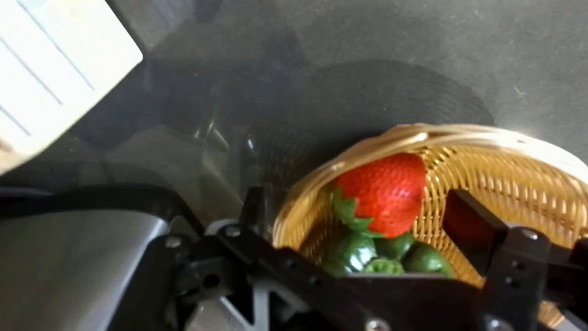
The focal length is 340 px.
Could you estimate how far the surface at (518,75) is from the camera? 162 millimeters
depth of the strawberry 164 millimeters
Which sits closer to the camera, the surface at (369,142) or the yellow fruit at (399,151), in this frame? no yellow fruit in view
